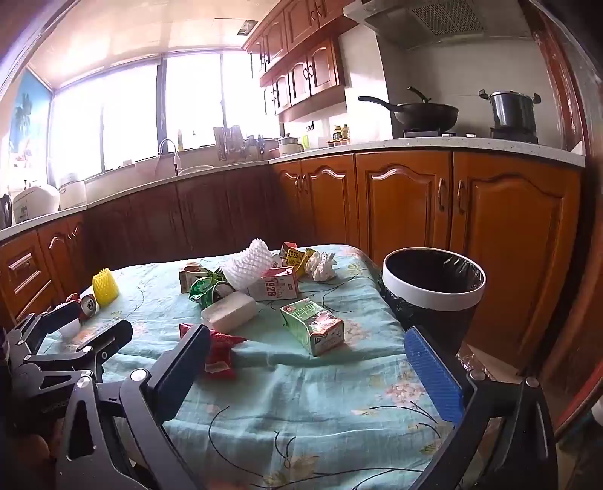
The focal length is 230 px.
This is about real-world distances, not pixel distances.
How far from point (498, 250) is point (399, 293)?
1.631ft

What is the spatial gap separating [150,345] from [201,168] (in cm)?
174.0

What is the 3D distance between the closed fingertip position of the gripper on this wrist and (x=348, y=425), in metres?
0.13

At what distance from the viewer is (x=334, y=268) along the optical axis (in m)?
0.47

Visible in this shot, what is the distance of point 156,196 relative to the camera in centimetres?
128.7

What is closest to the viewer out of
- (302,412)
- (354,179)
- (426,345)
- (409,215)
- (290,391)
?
(426,345)

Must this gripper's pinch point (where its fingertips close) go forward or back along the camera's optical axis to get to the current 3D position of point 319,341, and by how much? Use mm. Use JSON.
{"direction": "forward", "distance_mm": 124}

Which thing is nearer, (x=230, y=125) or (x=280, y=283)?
(x=280, y=283)

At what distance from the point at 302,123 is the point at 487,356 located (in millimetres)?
2257

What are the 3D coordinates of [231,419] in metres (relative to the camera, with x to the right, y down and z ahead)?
(-0.075, 0.161, 0.183)

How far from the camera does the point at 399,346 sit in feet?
0.82

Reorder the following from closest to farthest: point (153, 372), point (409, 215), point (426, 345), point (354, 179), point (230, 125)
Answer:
point (153, 372) < point (426, 345) < point (409, 215) < point (354, 179) < point (230, 125)

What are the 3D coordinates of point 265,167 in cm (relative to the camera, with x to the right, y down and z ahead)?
(-30.3, -66.6, 160.8)

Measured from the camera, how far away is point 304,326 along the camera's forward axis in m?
0.26

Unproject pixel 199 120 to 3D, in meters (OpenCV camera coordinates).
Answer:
(-0.994, -1.281, 1.717)

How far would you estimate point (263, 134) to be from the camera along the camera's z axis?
2.03 metres

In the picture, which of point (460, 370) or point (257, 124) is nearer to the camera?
point (460, 370)

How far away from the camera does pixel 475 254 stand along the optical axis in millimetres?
609

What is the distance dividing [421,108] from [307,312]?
0.94m

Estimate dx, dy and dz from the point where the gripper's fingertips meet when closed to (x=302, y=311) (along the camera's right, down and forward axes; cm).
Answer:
(-0.6, 3.2, 16.2)

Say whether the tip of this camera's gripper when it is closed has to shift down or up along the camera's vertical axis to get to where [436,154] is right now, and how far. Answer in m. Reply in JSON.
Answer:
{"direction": "up", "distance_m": 0.373}

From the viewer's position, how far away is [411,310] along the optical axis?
1.050 ft

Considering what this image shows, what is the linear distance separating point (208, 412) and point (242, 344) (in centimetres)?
10.7

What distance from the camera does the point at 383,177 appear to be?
84.2 cm

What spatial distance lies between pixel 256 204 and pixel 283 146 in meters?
0.53

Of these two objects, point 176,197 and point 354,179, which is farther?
point 176,197

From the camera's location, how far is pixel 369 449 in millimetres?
144
